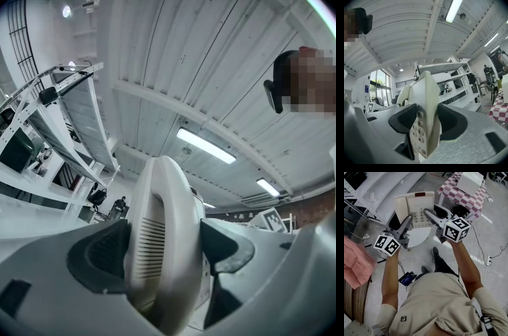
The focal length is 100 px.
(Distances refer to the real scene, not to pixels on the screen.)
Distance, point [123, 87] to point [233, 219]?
About 5.80 m

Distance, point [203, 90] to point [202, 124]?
About 0.54 m

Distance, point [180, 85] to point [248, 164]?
About 2.35 m

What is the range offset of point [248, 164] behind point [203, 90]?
About 0.92 m

